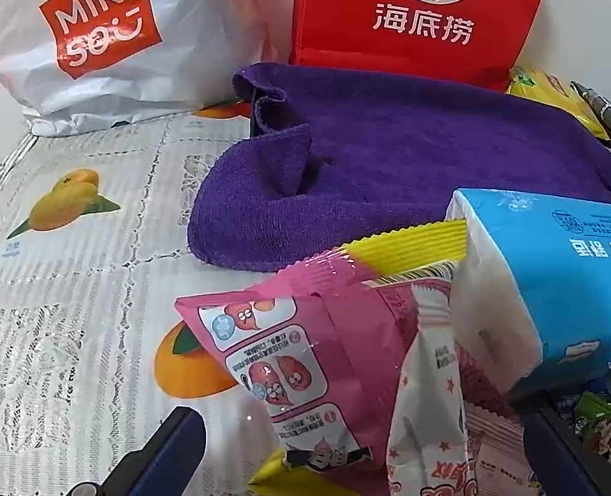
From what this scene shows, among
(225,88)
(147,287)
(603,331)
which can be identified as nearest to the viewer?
(603,331)

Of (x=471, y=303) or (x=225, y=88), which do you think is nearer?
(x=471, y=303)

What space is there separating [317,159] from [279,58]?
0.741 feet

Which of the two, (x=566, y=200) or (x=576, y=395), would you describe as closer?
(x=576, y=395)

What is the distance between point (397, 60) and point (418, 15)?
0.166ft

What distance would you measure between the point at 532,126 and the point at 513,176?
120 mm

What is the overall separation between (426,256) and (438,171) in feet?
0.52

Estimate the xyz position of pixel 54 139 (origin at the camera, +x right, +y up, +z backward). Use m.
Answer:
(-0.238, 0.108, -0.296)

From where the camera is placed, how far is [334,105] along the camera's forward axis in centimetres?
32.3

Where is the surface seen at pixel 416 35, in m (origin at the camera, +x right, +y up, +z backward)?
(0.094, 0.204, -0.311)

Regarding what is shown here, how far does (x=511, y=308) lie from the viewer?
4.67 inches

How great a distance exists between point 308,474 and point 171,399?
0.07 metres

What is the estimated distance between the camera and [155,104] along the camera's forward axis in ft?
1.00

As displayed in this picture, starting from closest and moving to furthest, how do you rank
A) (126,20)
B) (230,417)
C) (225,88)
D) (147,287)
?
(230,417)
(147,287)
(126,20)
(225,88)

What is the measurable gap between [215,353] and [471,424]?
0.280ft

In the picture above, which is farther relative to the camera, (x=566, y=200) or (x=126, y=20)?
(x=126, y=20)

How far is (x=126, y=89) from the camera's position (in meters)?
0.28

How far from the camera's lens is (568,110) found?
371 millimetres

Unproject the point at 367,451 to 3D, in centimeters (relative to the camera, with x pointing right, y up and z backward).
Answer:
(1.6, -5.6, -9.4)

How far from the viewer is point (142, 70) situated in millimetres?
274

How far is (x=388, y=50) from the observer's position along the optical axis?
1.064 feet

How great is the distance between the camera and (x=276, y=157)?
0.689 feet

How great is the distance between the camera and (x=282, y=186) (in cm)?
21.1
